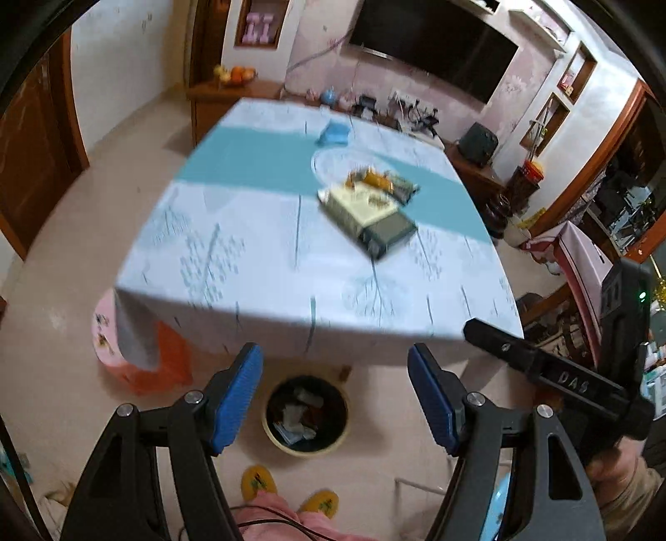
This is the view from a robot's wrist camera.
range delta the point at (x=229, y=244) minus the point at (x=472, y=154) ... -123 cm
